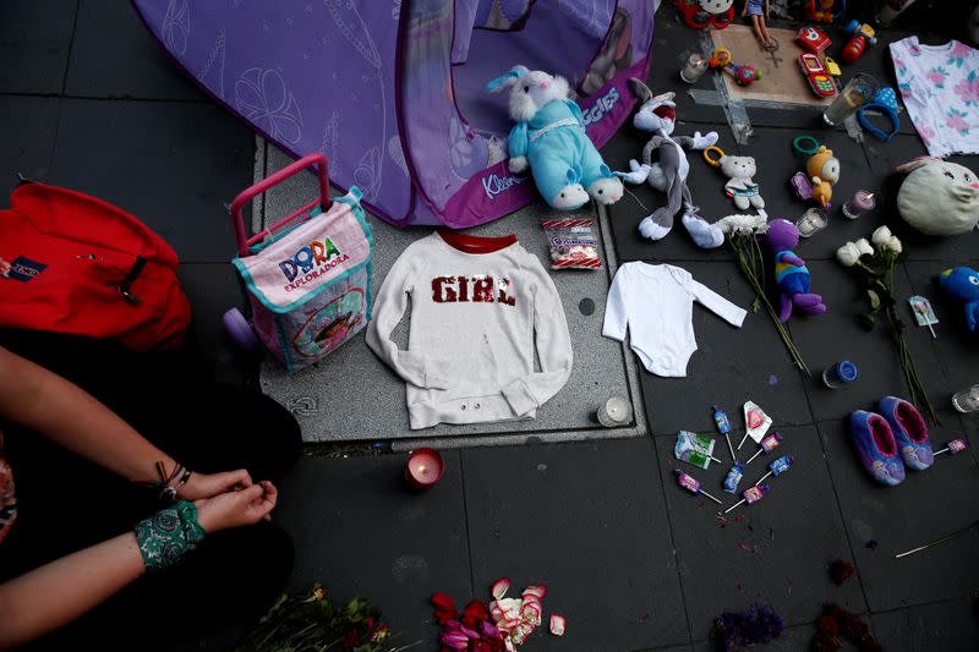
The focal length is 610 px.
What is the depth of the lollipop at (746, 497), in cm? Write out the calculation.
Edge pixels: (723, 514), (770, 487)
True size ≈ 20.1 cm
Size in the image = √((770 - 723)² + (514 - 487)²) = 54 px
Depth = focal length · true size / size in the image = 610 · 20.1 / 54 = 227.1 cm
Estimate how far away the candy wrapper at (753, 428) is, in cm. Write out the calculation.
Edge pixels: (745, 402), (740, 450)
True size ≈ 19.3 cm
Size in the image = √((745 - 740)² + (450 - 402)²) = 48 px
Depth = focal length · true size / size in the image = 610 · 19.3 / 48 = 245.3 cm
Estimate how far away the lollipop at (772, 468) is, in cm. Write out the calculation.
Edge pixels: (752, 485), (792, 459)
True size ≈ 18.3 cm
Size in the image = √((792 - 752)² + (485 - 459)²) = 48 px
Depth = focal length · true size / size in the image = 610 · 18.3 / 48 = 232.6 cm
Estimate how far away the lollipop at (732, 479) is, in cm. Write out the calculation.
Edge pixels: (739, 463), (727, 492)
True size ≈ 11.5 cm
Size in the image = √((739 - 727)² + (492 - 463)²) = 31 px
Depth = focal length · true size / size in the image = 610 · 11.5 / 31 = 226.3 cm
